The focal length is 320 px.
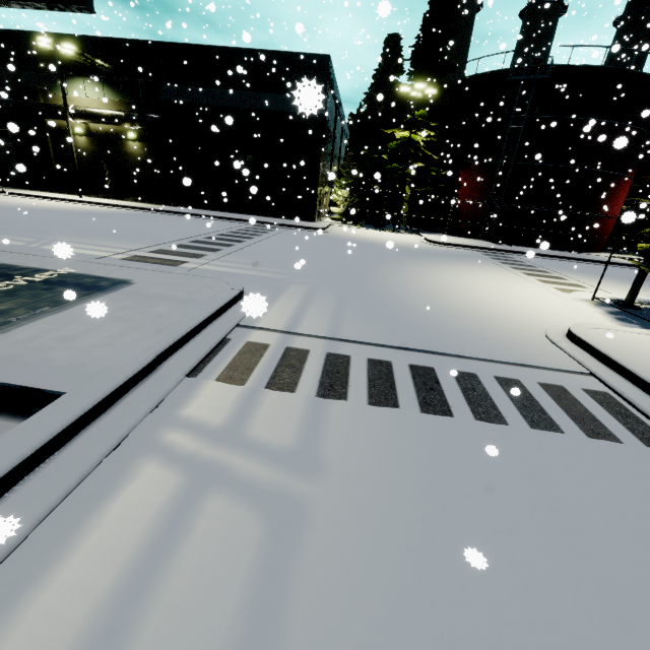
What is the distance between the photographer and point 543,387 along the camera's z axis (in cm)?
523

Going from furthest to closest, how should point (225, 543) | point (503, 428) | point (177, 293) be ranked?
point (177, 293)
point (503, 428)
point (225, 543)

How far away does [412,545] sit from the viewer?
2561mm

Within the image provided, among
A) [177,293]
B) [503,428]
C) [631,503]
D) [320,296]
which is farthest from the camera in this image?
[320,296]

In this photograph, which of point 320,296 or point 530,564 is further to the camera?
point 320,296

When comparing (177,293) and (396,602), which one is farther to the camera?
(177,293)

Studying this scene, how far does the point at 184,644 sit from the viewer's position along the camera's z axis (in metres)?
1.89

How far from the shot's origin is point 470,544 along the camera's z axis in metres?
2.62

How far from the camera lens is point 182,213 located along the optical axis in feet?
76.4

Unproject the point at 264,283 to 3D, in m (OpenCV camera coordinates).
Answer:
(-1.69, -1.15, 9.10)

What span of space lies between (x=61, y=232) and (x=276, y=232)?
10.6 m

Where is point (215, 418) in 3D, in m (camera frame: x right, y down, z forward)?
(-1.24, 1.07, 3.70)

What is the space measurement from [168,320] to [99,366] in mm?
1590

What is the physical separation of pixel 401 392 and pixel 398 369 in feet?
2.28

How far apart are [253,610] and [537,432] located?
3730 millimetres

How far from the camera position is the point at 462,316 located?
26.8 feet

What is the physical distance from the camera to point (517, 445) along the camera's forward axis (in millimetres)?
3809

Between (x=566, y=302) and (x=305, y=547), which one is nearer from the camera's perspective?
(x=305, y=547)

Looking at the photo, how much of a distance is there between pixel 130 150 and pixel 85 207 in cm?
712

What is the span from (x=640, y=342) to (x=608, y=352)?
5.22 ft

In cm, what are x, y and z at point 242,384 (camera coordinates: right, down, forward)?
(-113, 81, 445)

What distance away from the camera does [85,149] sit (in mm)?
26234

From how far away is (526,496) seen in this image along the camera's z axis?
10.2 feet
